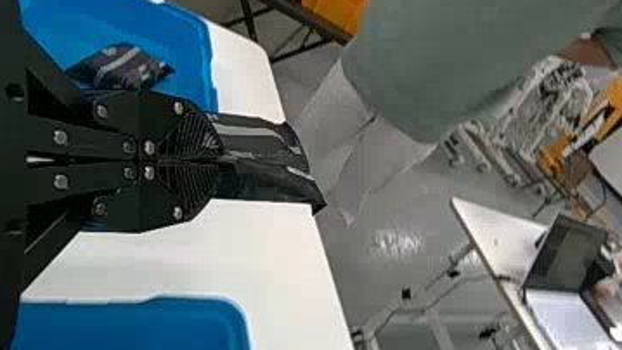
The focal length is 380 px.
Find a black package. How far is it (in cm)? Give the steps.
Pixel: (120, 68)
Endpoints: (71, 66), (170, 66)
Apparent size = 170 − 71 = 99 px
Physical size ≈ 13.3 cm
Distance = focal length × physical size / apparent size = 380 × 13.3 / 99 = 51.1 cm
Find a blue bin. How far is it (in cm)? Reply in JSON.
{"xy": [84, 14], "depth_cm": 58.7}
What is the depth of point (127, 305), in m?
0.286
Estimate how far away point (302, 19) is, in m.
1.412
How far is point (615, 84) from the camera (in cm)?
510.6
